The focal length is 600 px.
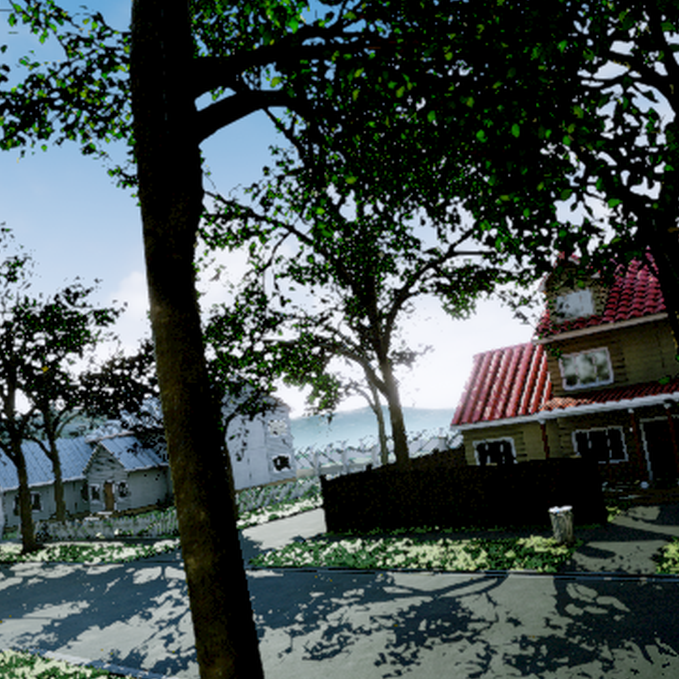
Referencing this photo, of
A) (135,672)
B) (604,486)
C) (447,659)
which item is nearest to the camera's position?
(447,659)

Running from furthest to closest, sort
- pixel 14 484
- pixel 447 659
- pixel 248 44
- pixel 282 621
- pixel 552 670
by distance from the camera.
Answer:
pixel 14 484
pixel 248 44
pixel 282 621
pixel 447 659
pixel 552 670

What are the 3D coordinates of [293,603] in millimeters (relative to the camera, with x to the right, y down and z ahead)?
(-1053, 6644, 15071)

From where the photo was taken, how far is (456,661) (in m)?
9.65

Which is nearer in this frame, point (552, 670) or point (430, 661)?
point (552, 670)

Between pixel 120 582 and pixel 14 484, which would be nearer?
pixel 120 582

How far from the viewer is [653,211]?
9.49 meters

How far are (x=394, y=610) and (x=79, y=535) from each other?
29350 millimetres

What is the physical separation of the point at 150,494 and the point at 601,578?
4064 cm

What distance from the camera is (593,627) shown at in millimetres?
9879

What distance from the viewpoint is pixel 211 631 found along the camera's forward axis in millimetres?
7360

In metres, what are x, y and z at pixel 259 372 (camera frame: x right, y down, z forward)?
(-2.83, 1.31, 23.18)

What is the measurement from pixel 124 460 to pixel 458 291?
31529mm

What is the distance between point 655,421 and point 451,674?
49.7ft

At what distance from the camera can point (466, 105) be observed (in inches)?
312

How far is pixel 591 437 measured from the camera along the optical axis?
2207 centimetres

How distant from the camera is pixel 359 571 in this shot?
1726cm

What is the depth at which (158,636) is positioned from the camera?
14.3 m

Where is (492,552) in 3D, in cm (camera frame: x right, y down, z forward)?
(430, 593, 1599)

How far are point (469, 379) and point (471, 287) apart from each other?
4.66m

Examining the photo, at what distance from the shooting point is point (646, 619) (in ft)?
32.0

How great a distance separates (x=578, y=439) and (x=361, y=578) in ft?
36.2

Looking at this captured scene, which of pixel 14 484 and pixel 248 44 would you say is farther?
pixel 14 484
